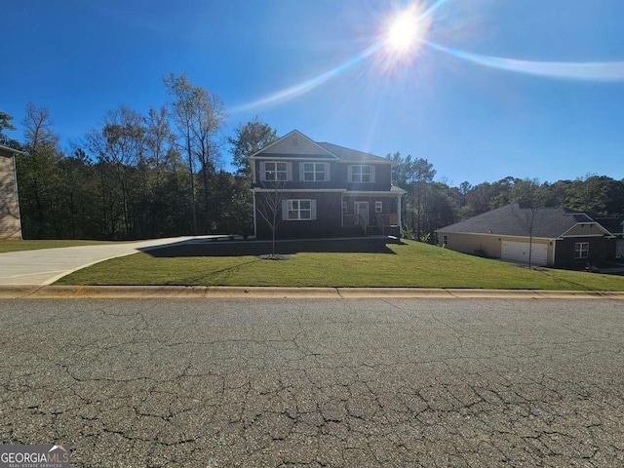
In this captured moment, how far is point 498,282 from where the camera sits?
27.4 feet

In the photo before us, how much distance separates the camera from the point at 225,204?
34.4 meters

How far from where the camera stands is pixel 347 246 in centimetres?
1554

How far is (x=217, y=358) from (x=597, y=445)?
135 inches

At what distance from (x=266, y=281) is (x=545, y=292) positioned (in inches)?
280

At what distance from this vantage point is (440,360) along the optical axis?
3.52m

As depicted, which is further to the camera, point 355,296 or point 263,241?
point 263,241

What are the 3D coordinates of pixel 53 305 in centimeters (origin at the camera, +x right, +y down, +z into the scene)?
(-444, 123, 508)

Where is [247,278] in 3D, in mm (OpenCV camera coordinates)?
(-1604, 1098, 7332)

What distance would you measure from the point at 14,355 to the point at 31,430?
1.67m

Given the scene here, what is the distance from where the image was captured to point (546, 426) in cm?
244

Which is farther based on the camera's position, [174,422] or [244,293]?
[244,293]

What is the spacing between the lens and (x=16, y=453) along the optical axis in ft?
6.57

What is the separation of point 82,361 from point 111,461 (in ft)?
5.65

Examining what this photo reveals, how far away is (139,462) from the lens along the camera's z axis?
6.24 feet

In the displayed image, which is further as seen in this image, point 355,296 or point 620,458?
point 355,296

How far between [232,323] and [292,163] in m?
17.0

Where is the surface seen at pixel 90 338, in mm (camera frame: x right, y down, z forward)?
(-2810, 1328, 3754)

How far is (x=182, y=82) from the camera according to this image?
2880cm

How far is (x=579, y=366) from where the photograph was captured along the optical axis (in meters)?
3.52

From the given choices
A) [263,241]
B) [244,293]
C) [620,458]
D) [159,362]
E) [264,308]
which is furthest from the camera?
[263,241]

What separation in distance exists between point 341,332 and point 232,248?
10857 mm

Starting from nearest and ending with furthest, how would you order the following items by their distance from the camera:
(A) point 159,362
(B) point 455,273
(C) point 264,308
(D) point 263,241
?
1. (A) point 159,362
2. (C) point 264,308
3. (B) point 455,273
4. (D) point 263,241
